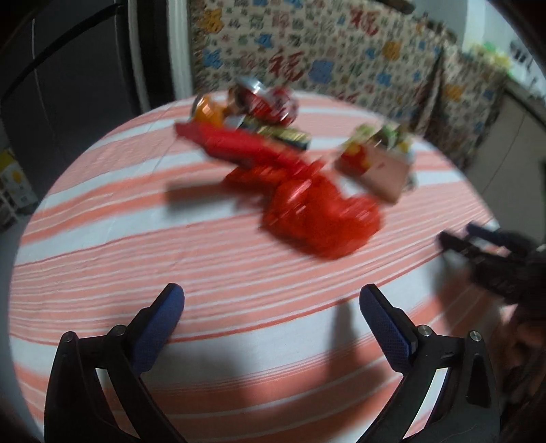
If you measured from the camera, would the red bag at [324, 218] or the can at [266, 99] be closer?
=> the red bag
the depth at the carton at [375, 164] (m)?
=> 0.177 meters
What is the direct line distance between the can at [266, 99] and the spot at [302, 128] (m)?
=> 0.094 meters
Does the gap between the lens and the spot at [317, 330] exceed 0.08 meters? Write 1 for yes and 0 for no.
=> 1
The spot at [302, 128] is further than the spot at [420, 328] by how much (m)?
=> 0.212 meters
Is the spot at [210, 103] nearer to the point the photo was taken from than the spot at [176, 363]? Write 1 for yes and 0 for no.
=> 0
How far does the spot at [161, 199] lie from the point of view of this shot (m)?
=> 0.176 meters
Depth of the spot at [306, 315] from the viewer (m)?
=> 0.126 meters
